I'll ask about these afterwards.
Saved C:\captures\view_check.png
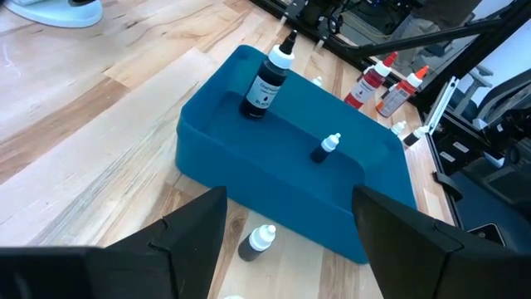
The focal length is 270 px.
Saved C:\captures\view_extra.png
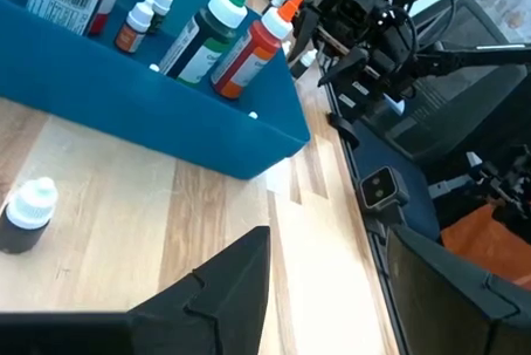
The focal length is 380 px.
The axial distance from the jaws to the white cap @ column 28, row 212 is 55 millimeters.
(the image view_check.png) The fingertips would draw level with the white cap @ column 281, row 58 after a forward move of 231 millimeters.
